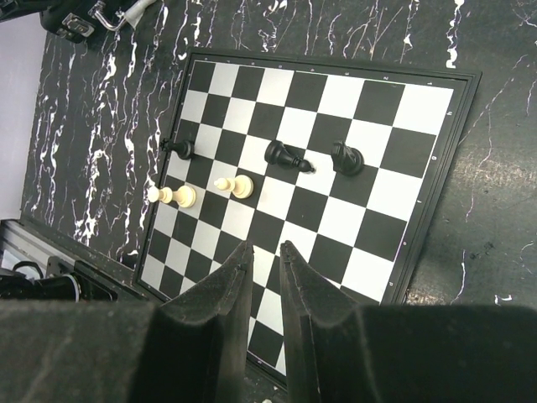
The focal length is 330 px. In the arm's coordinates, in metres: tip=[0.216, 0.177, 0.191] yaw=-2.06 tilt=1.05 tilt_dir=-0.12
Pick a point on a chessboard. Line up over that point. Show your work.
Chessboard: at (358, 227)
Spot straight below the gripper: (364, 240)
Gap right in the picture ≈ -0.005 m
Gap up in the picture ≈ 0.011 m
Picture right, in the arm's axes = (cos(yaw), sin(yaw)) = (cos(-2.06), sin(-2.06)) = (-0.470, -0.883)
Picture up, in the arm's axes = (-sin(yaw), cos(yaw)) = (0.883, -0.470)
Move = gap right × picture right + gap up × picture up = -0.005 × (-0.470, -0.883) + 0.011 × (0.883, -0.470) = (0.012, -0.001) m
Target = tip + move = (0.216, 0.177) + (0.012, -0.001) = (0.228, 0.176) m
Distance to move = √(0.012² + (-0.001)²) = 0.012 m
Lined up before the move (within 0.02 m)? 0.012 < 0.02, so yes
